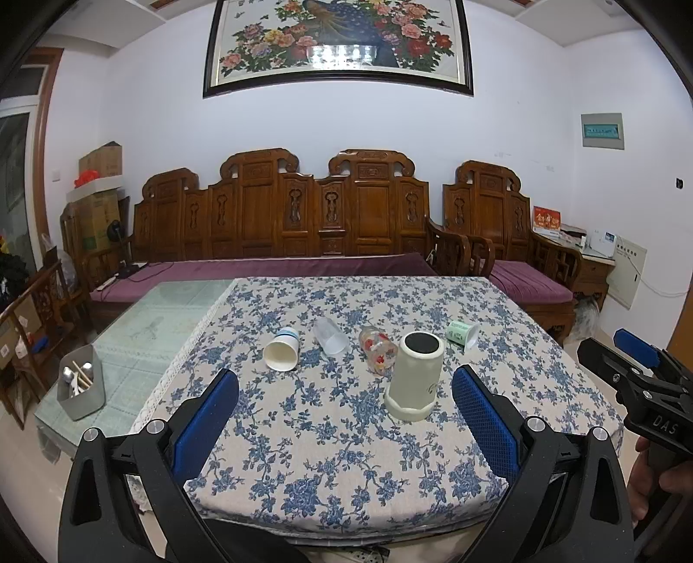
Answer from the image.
> Tell me which of the spot at pixel <301, 247> and the spot at pixel <338, 448> is more distant from the lens.
The spot at pixel <301, 247>
> Tell me which of the spot at pixel <270, 427> and the spot at pixel <363, 462> sits nearer to the lens.
The spot at pixel <363, 462>
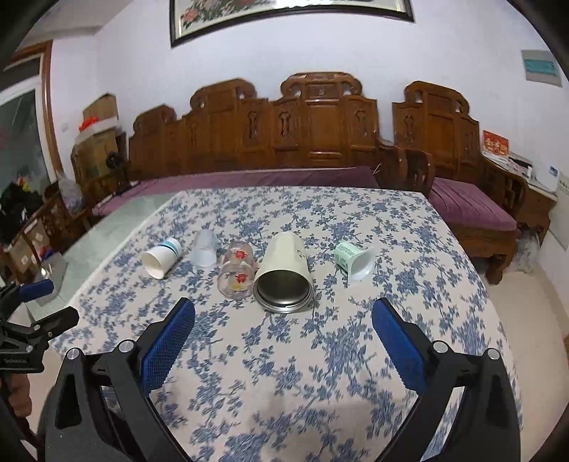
> Tell me which of the spot at pixel <427, 212> and the spot at pixel <326, 241> is more distant from the lens.
The spot at pixel <427, 212>
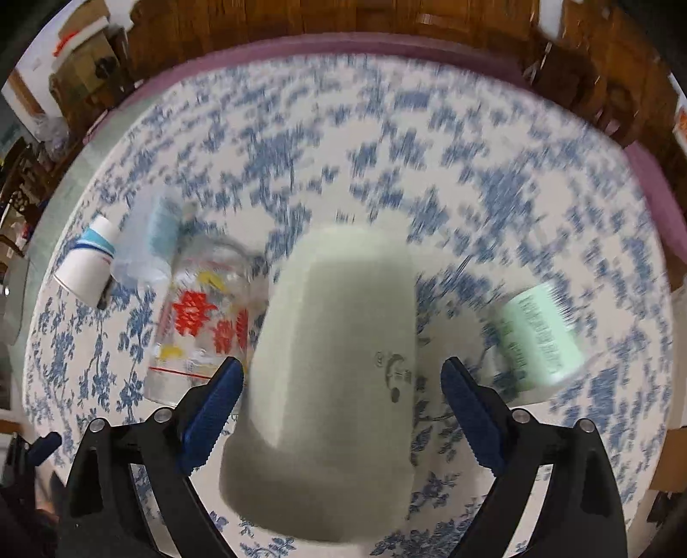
> Tell me which of the spot at pixel <445, 186> and the spot at pixel <560, 358> is more distant from the lens.
The spot at pixel <445, 186>
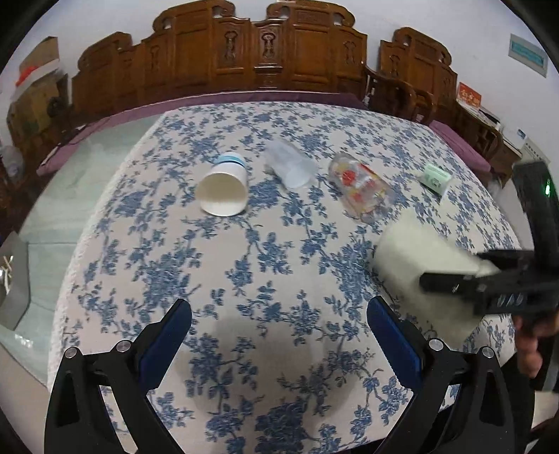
> Tell me which of the spot at pixel <344, 104> and the spot at pixel <267, 168> is more distant from the lens.
The spot at pixel <344, 104>
